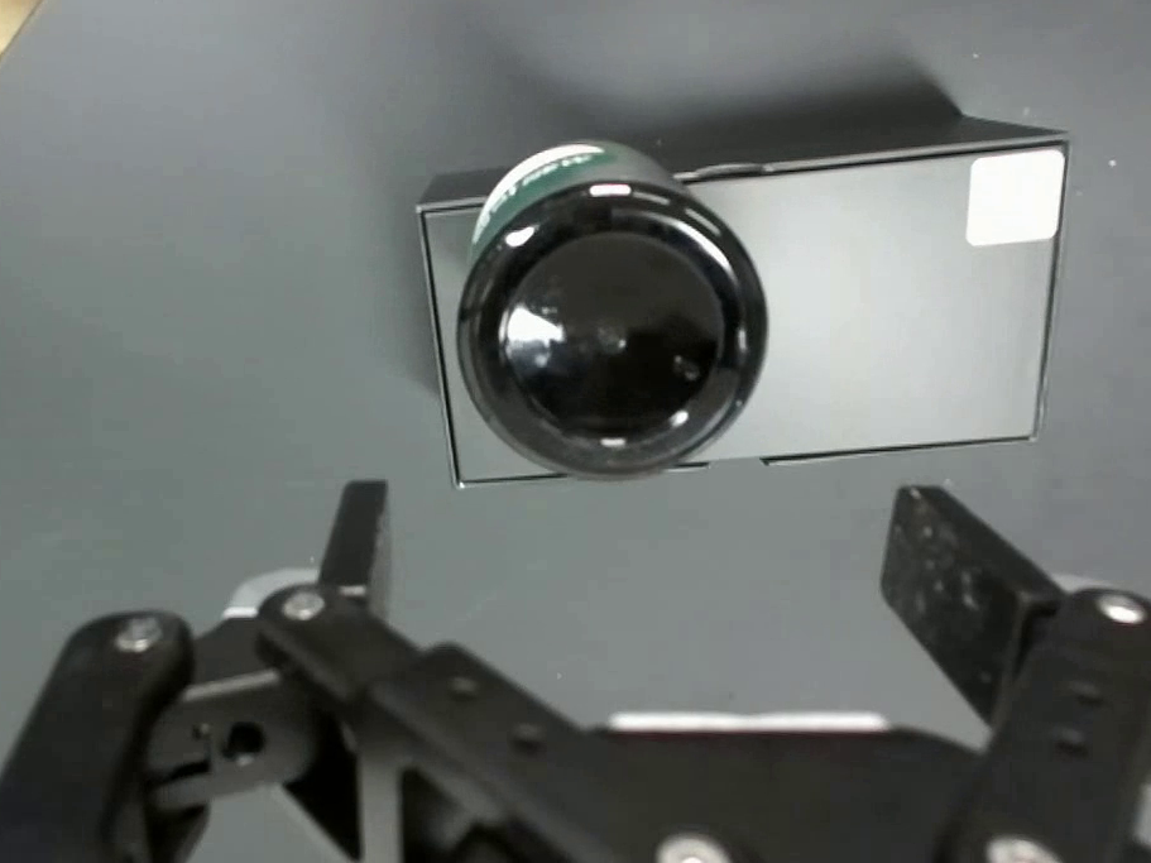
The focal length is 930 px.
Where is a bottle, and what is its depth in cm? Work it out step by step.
Location: (609, 330)
Opposite edges: (465, 286), (764, 339)
Size in the image = √((764 - 465)² + (339 - 286)²) = 304 px
Physical size ≈ 6.1 cm
Distance from the camera = focal length · physical size / size in the image = 930 · 6.1 / 304 = 18.7 cm
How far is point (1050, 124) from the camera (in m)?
0.348
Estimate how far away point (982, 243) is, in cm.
29.0
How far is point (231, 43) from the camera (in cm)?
35.3
